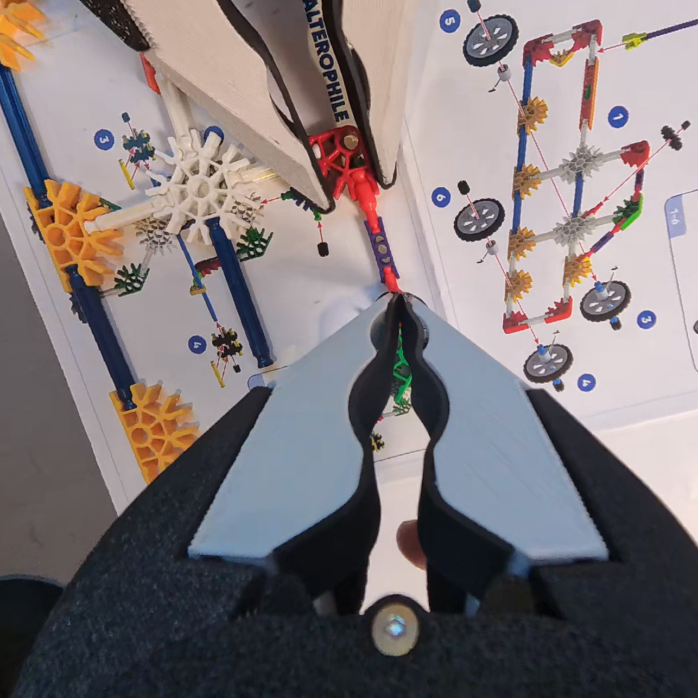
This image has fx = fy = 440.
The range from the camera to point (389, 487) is 171 millimetres.
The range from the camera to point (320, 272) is 162 millimetres.
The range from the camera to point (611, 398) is 153 millimetres.
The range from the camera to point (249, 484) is 77 millimetres.
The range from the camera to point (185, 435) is 176 millimetres.
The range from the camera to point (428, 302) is 158 millimetres.
